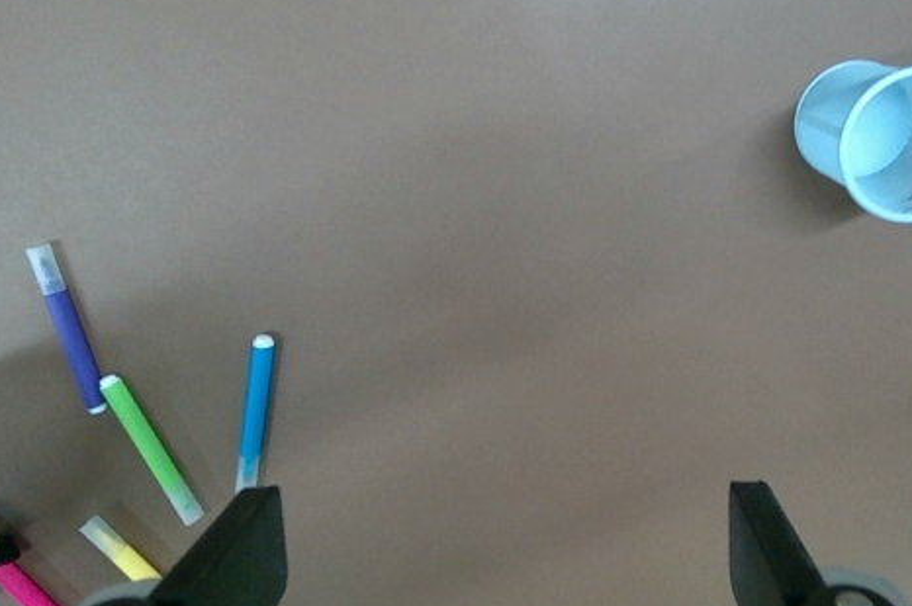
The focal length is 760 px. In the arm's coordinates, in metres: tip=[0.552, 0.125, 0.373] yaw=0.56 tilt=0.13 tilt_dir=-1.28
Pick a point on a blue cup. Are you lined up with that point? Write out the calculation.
Blue cup: at (903, 137)
Spot straight below the gripper: (555, 181)
Gap right in the picture ≈ 0.238 m
Gap up in the picture ≈ 0.030 m
Picture right, in the arm's axes = (cos(yaw), sin(yaw)) = (cos(0.56), sin(0.56)) = (0.847, 0.531)
Picture up, in the arm's axes = (-sin(yaw), cos(yaw)) = (-0.531, 0.847)
Move = gap right × picture right + gap up × picture up = 0.238 × (0.847, 0.531) + 0.030 × (-0.531, 0.847) = (0.186, 0.152) m
Target = tip + move = (0.552, 0.125) + (0.186, 0.152) = (0.738, 0.277) m
Distance to move = √(0.186² + 0.152²) = 0.240 m
Lined up (within 0.02 m)? 0.240 ≥ 0.02, so no
